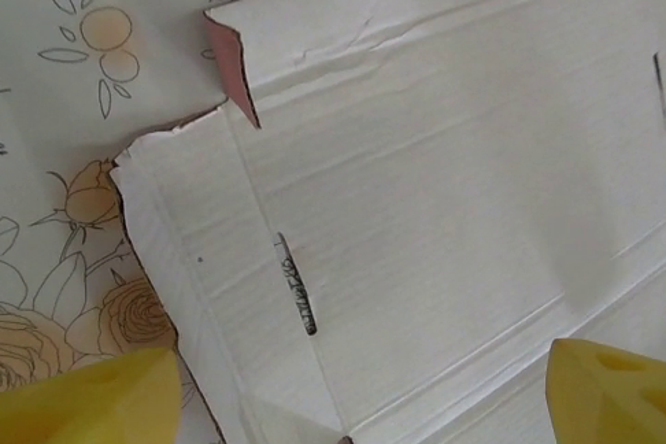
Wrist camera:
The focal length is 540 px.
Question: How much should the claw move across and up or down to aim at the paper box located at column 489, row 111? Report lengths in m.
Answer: 0.052 m to the right and 0.003 m up in the end effector's frame.

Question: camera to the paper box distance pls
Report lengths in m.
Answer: 0.206 m.

